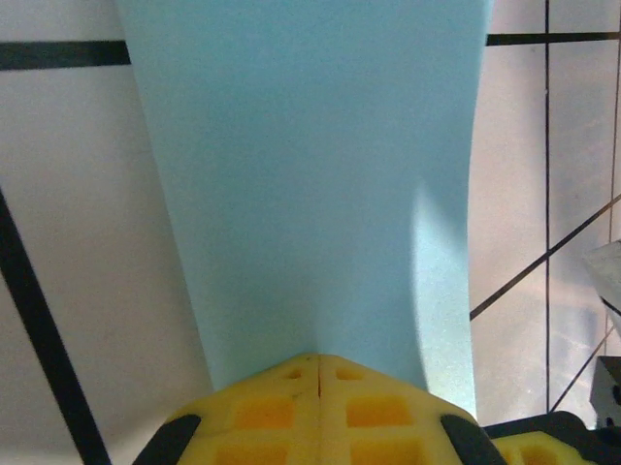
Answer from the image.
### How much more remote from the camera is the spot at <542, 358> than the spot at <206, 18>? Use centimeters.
Roughly 13.4 centimetres.

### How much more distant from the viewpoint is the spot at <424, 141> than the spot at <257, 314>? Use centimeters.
by 2.7 centimetres

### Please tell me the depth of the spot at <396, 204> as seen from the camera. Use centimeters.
Estimated at 10.7 centimetres.

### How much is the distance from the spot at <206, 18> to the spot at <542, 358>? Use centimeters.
Roughly 22.5 centimetres in a straight line.

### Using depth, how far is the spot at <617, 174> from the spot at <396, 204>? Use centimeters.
Roughly 22.9 centimetres.

